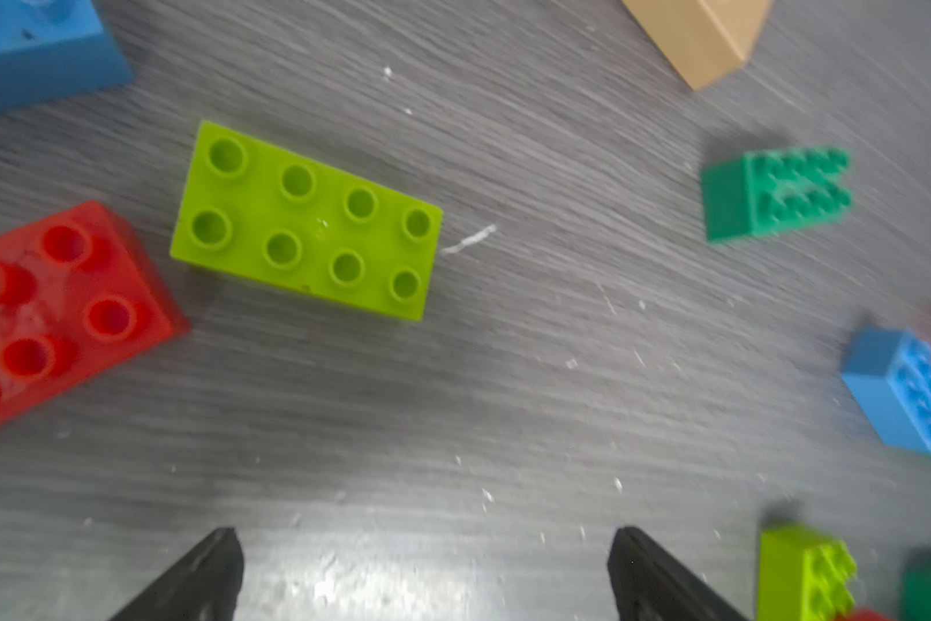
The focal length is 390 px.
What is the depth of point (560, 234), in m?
0.148
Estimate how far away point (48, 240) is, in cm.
7.9
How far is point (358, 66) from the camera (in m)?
0.121
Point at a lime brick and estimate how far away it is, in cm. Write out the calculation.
Location: (283, 222)
Opposite edges: (185, 189), (434, 254)
Apparent size = sqrt((434 - 185)**2 + (254 - 189)**2) = 257 px
Real size ~ 6.2 cm
Depth = focal length * real size / apparent size = 390 * 6.2 / 257 = 9.4 cm
